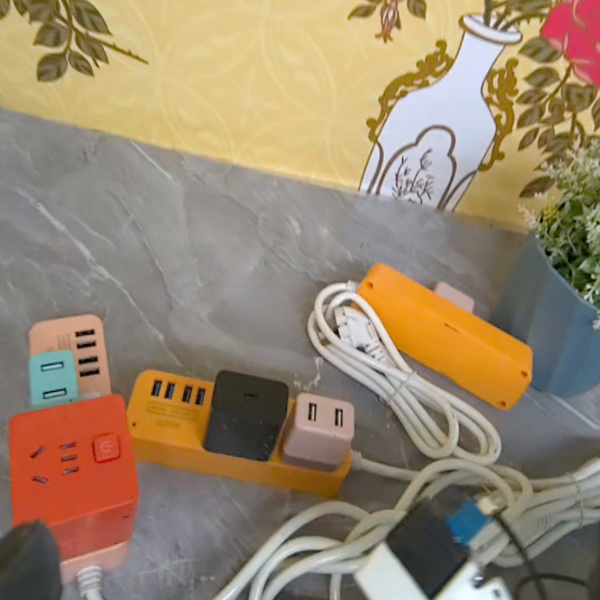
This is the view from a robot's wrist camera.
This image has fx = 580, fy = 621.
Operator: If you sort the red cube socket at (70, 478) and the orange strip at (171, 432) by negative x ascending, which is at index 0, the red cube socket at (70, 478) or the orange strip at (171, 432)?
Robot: the orange strip
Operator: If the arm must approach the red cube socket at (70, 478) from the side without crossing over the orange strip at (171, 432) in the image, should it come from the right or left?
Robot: left
